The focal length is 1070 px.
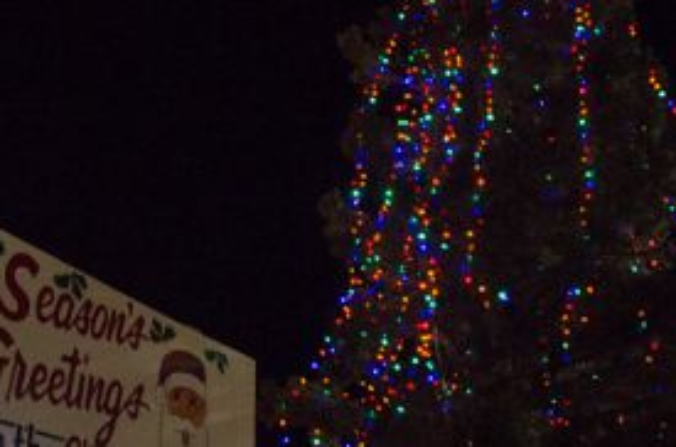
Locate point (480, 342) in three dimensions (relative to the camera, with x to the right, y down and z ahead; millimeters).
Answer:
(1357, 1136, 10255)

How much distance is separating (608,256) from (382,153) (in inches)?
104

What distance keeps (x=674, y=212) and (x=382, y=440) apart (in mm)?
4210

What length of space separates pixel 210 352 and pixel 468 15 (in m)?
6.81

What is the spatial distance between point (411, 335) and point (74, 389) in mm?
6366

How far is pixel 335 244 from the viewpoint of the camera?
1152cm

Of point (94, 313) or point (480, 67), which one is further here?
point (480, 67)

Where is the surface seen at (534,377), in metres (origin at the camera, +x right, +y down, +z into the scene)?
(1.81, 1.42, 9.96)

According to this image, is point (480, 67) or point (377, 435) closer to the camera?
point (377, 435)

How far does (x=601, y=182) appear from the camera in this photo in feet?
34.2

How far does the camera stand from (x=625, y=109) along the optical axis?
35.3 ft

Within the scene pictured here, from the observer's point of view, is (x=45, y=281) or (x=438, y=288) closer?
(x=45, y=281)

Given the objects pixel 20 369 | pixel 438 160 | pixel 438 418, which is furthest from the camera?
pixel 438 160

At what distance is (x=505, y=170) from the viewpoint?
10.6 m

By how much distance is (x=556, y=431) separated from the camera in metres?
9.53

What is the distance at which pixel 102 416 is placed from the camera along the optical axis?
4.78 meters

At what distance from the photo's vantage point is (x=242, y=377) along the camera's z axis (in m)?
6.13

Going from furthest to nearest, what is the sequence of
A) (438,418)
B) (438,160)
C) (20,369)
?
(438,160) > (438,418) > (20,369)

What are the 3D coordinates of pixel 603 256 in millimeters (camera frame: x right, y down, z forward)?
(2516, 312, 10234)

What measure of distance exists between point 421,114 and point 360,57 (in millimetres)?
973

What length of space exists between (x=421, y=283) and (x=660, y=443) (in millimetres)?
2700

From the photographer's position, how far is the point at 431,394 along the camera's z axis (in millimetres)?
10244

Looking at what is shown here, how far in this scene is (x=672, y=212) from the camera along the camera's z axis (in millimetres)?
11244
